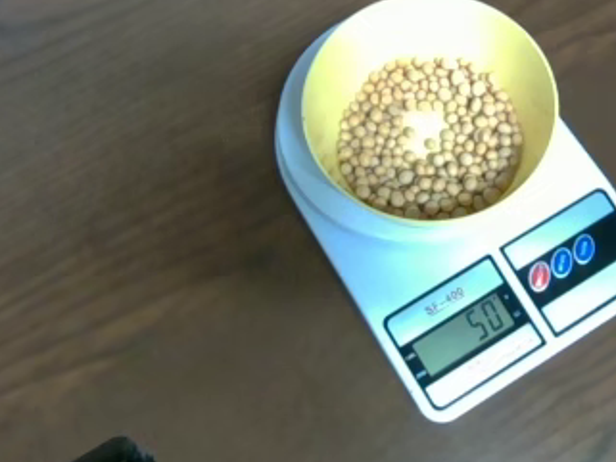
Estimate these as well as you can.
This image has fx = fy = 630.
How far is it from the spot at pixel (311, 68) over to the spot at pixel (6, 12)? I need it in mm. Best guess: 258 mm.
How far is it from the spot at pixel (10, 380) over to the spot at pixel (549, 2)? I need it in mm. Best guess: 390 mm.
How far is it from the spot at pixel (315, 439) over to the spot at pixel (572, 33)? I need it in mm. Best guess: 290 mm.
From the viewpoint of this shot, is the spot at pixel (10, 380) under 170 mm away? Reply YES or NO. NO
